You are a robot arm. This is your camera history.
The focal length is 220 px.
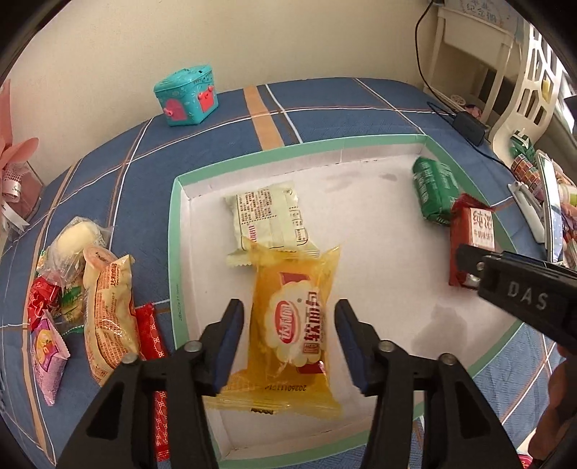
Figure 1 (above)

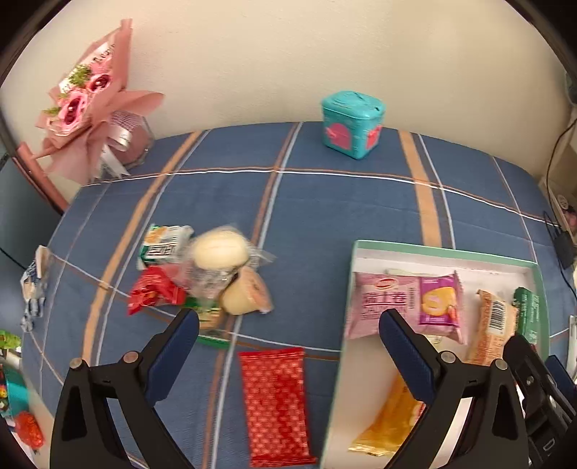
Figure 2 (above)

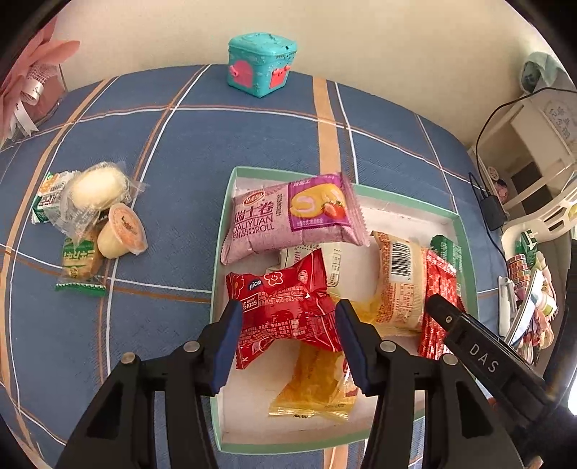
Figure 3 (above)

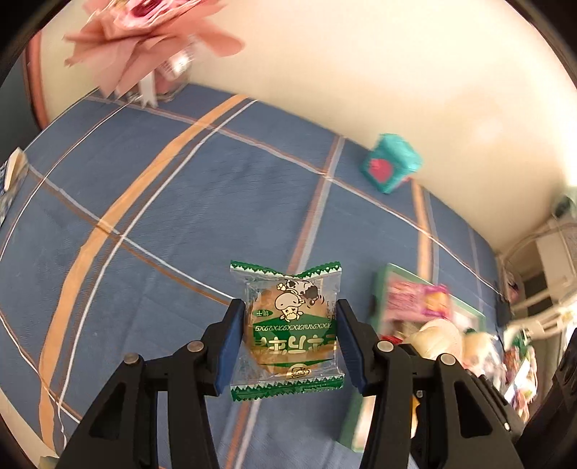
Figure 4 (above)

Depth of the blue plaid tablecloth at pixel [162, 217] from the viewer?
8.8 inches
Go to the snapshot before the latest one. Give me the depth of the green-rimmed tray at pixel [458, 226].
9.2 inches
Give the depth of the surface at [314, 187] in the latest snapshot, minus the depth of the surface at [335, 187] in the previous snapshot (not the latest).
6.5 inches
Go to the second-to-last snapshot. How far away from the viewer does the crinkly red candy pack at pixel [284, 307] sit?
5.1 inches
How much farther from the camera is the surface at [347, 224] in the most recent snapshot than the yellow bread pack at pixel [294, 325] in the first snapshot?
8.0 inches
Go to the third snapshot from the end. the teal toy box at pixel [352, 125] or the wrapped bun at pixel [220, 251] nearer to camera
the wrapped bun
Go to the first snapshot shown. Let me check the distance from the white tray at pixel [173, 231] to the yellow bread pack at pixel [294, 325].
4.6 inches
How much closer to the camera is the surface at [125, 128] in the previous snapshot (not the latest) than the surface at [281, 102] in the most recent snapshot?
8.5 inches
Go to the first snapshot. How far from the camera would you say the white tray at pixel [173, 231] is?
6.1 inches
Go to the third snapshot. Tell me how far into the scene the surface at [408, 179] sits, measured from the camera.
10.4 inches
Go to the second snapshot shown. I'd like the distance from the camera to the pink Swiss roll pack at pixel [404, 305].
5.7 inches
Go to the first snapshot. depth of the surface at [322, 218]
7.2 inches
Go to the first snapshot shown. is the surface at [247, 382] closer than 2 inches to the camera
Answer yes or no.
no
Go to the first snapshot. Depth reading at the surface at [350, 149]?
8.1 inches
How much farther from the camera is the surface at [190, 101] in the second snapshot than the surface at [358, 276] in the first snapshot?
9.2 inches
